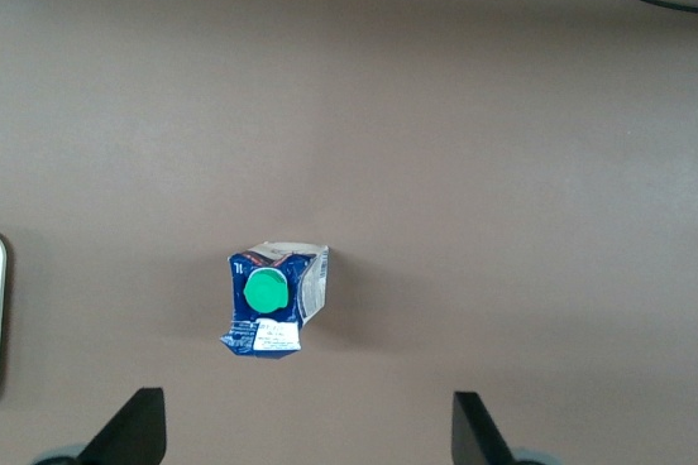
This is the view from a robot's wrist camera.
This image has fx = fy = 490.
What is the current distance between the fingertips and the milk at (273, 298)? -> 8.3 inches
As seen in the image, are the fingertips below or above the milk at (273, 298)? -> below
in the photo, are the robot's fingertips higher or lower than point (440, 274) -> lower
